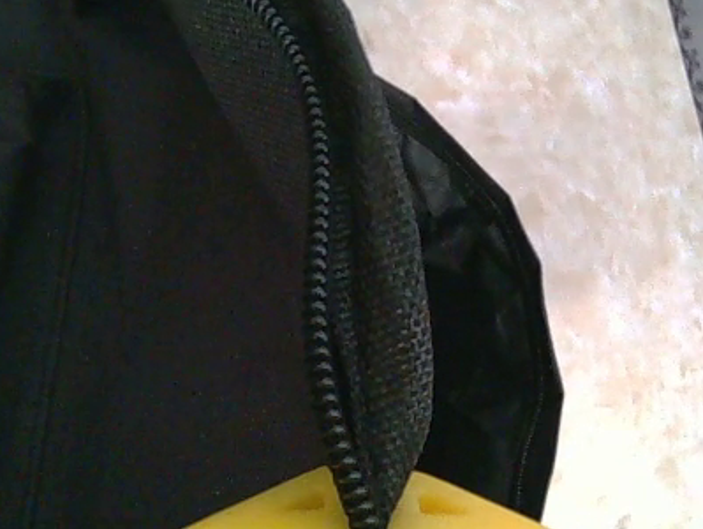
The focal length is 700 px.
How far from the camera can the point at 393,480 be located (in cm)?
7.8

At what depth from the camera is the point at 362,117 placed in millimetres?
88

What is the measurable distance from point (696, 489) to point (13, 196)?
1.857 ft

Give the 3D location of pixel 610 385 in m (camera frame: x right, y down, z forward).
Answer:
(0.206, 0.096, 0.547)

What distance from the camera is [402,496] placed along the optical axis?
0.267 feet

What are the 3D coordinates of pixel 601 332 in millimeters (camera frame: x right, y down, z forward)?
(201, 54, 551)

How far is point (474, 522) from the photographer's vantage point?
0.07m

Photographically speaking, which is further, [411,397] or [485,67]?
[485,67]

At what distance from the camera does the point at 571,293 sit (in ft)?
1.77

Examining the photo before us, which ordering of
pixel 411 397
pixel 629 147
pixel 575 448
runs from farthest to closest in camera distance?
pixel 629 147 → pixel 575 448 → pixel 411 397

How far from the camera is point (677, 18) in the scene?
72.5cm

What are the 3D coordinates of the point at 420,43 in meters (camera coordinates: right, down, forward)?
(0.050, -0.161, 0.500)

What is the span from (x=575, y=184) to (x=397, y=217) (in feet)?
1.67

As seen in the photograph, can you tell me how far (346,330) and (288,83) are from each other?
3.5 centimetres

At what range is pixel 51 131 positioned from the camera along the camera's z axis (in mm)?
317

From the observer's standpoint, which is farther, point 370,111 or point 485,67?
point 485,67

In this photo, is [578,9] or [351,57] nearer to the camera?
[351,57]

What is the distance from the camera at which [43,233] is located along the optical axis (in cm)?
31.2

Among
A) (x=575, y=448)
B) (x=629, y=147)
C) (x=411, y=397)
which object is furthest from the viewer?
(x=629, y=147)

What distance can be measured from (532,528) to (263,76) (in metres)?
0.07

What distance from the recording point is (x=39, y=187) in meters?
0.31

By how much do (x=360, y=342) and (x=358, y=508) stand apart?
0.061 feet

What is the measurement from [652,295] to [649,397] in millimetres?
87
